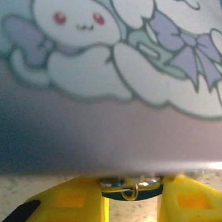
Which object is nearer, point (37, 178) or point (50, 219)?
point (50, 219)

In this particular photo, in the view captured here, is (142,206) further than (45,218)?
Yes

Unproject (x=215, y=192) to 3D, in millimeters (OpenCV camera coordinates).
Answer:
(37, 29, 65)

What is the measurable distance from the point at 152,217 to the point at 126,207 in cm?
1.9

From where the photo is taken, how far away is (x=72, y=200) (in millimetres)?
71

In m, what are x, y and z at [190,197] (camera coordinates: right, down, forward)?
(0.029, 0.032, 0.068)

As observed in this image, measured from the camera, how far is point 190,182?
7.4 cm

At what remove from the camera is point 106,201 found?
3.30 inches

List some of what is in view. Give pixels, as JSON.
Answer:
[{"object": "padlock", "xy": [130, 185]}]

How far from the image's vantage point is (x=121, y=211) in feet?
0.35

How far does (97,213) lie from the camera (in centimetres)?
6.2

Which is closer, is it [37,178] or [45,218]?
[45,218]

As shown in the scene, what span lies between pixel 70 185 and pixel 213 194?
0.05 m

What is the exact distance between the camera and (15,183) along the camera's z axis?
0.09 metres

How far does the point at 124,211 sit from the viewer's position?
4.27 inches

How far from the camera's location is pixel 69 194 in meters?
0.07

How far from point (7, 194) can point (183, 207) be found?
0.08 m

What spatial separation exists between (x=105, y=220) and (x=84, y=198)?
1.8 centimetres
